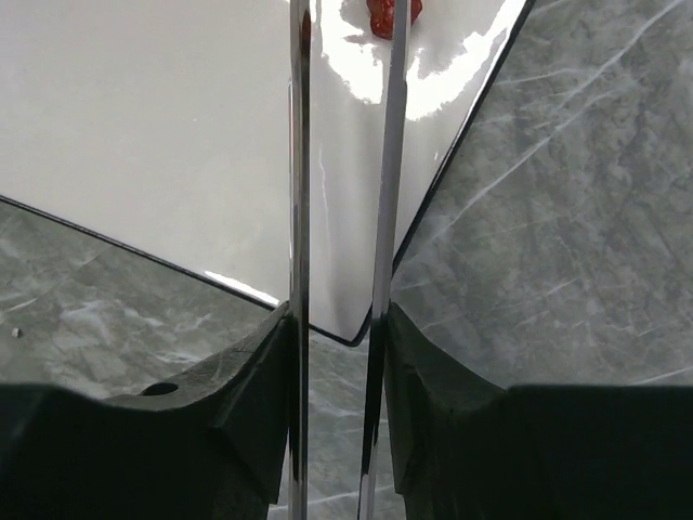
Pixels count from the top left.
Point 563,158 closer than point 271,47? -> no
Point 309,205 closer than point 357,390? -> yes
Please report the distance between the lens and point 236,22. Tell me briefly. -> 154mm.
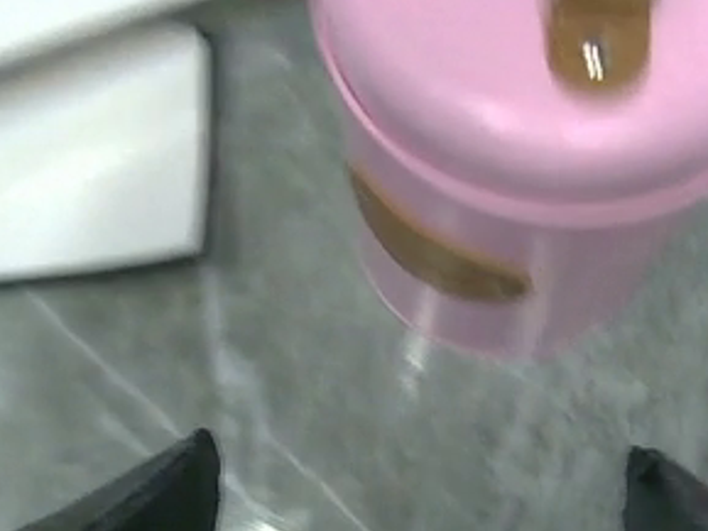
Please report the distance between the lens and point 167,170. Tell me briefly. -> 336mm.
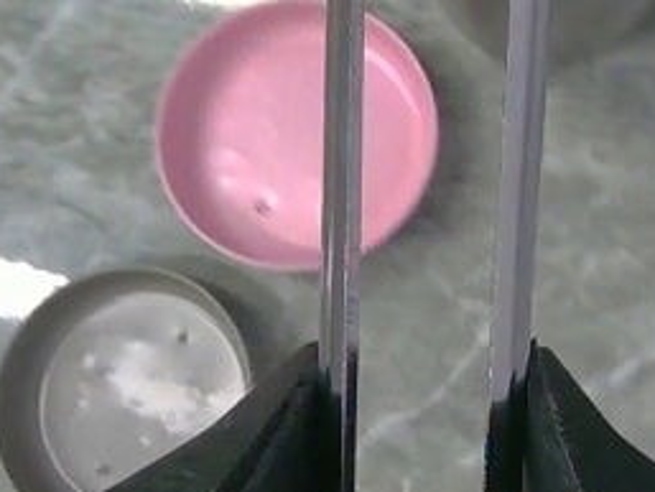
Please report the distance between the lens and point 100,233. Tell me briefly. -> 453mm.
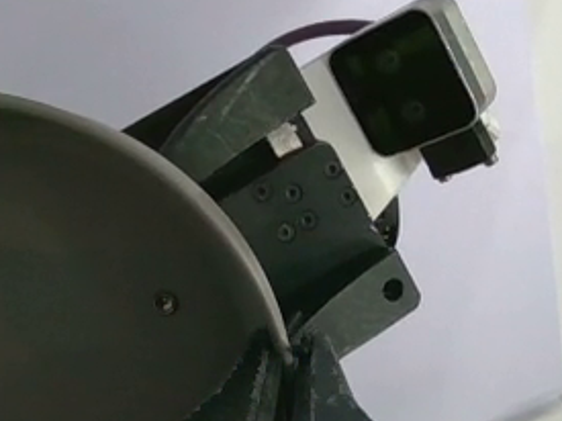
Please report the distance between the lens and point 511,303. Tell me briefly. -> 939mm.
